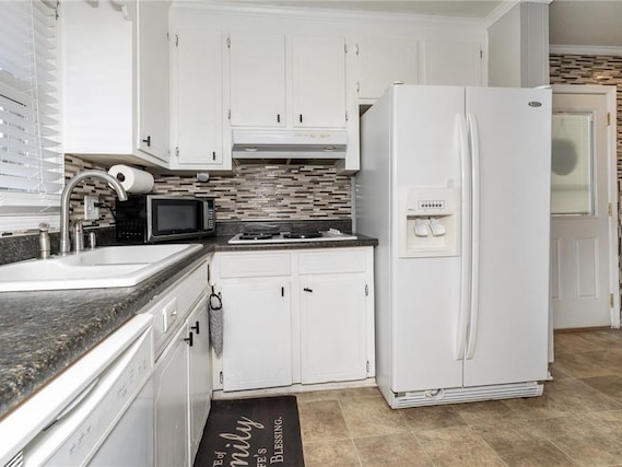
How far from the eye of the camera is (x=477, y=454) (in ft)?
5.05

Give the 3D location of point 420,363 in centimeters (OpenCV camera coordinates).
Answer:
(59, 70, 185)

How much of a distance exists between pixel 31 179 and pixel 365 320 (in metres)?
1.79

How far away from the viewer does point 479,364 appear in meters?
1.88

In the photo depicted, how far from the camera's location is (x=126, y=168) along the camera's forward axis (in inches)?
69.0

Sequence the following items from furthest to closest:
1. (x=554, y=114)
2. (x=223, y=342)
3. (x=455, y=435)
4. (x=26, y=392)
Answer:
(x=554, y=114) > (x=223, y=342) > (x=455, y=435) > (x=26, y=392)

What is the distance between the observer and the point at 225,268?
6.49ft

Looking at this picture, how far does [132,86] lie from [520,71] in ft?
7.44

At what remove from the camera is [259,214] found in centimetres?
263

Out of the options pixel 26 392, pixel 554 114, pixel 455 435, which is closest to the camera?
pixel 26 392

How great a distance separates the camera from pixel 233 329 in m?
1.99

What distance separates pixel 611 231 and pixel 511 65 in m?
1.96

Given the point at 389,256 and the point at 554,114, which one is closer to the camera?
the point at 389,256

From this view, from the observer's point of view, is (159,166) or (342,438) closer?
(342,438)

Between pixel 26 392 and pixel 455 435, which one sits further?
pixel 455 435

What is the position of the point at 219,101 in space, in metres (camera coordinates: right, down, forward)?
(-0.60, -0.87, 2.26)

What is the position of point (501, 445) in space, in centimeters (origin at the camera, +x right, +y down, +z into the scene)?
(88, 98, 159)

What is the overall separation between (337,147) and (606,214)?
8.67ft

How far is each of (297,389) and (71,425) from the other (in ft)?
5.76

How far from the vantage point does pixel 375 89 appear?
93.8 inches

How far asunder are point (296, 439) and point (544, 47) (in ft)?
9.02

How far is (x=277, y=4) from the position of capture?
2255mm

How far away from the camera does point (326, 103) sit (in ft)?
7.68
